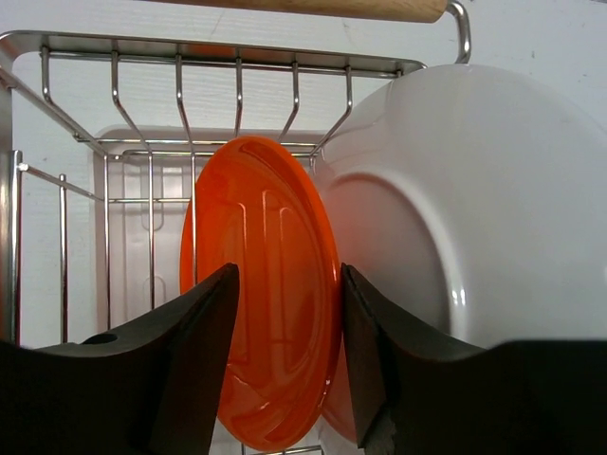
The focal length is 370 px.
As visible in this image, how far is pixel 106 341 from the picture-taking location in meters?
0.073

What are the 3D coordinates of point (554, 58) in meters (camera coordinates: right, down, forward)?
(0.250, -0.174, 0.366)

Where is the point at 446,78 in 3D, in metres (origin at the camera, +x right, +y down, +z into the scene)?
(0.052, -0.057, 0.136)

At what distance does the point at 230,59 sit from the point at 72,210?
0.599ft

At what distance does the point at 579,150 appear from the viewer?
9.5 centimetres

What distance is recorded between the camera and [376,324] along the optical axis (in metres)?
0.087

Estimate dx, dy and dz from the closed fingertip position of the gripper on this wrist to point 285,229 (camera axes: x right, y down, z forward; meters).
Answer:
(-0.002, -0.018, 0.020)

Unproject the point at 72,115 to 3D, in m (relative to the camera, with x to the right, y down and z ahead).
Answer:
(-0.168, -0.086, 0.268)

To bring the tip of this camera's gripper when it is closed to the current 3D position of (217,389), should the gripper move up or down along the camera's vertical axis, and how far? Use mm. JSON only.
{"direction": "down", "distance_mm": 32}

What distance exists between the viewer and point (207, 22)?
293 mm

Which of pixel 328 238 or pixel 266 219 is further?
pixel 266 219

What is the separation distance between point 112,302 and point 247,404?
0.146 m

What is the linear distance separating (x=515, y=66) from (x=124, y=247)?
0.385 m

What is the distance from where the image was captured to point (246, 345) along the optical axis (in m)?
0.181

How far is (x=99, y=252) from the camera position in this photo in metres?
0.266

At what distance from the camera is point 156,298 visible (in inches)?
10.26

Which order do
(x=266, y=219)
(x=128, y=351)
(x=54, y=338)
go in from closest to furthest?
(x=128, y=351) < (x=266, y=219) < (x=54, y=338)

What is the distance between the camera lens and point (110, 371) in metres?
0.051

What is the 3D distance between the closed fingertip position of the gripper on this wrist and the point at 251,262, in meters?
0.044

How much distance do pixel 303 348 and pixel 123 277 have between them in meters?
0.169

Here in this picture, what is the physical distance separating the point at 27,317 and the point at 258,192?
0.199 metres

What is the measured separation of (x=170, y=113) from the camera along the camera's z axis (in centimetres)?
28.2

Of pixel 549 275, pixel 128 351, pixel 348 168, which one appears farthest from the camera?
pixel 348 168

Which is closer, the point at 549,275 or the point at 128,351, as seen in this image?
the point at 128,351

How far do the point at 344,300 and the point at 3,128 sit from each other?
137mm

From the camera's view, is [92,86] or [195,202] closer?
[195,202]

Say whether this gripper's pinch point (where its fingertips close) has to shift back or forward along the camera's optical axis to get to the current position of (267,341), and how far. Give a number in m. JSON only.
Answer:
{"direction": "forward", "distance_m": 0.022}
